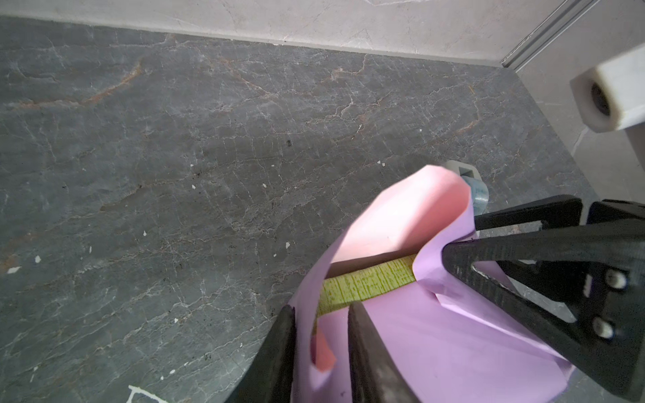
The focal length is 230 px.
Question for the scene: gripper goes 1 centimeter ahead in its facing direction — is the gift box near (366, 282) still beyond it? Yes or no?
Yes.
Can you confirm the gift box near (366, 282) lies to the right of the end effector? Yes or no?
Yes.
